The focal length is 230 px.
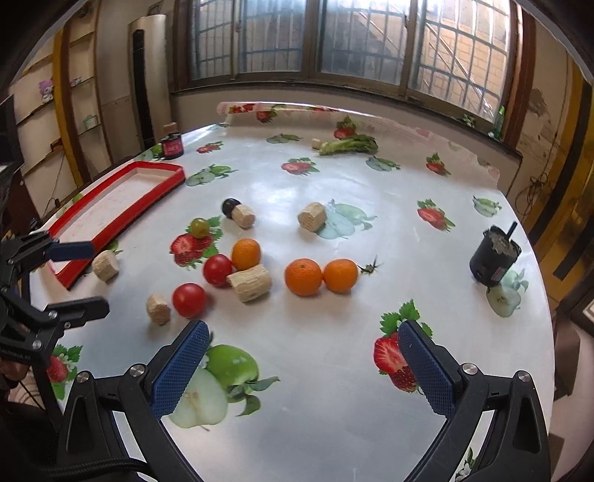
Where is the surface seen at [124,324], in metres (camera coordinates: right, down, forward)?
(-0.186, 0.072, 0.176)

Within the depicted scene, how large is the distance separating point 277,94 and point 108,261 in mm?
1512

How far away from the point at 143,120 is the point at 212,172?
1841mm

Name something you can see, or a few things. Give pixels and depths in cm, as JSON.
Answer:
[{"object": "insect", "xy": [371, 266], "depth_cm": 25.3}, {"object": "red-rimmed tray", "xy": [123, 223], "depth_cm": 26.5}, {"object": "leafy vegetable", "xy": [349, 145], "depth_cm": 48.4}, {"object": "black cup", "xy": [495, 256], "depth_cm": 21.1}]

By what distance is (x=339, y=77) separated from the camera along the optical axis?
110.2 centimetres

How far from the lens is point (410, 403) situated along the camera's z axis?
0.147 m

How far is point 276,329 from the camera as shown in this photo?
195 millimetres

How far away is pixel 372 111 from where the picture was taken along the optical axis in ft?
3.535

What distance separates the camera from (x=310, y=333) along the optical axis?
0.194 metres

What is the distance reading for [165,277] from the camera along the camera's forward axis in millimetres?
225

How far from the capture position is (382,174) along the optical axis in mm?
426

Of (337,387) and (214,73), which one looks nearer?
(337,387)

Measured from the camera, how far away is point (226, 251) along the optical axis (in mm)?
257

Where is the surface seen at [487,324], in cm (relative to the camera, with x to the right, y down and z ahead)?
(21.8, 8.2, 19.6)

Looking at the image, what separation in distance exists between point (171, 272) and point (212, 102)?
188.4 centimetres

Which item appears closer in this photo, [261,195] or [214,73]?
[261,195]

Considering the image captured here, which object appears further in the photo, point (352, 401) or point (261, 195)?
point (261, 195)

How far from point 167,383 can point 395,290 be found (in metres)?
0.225
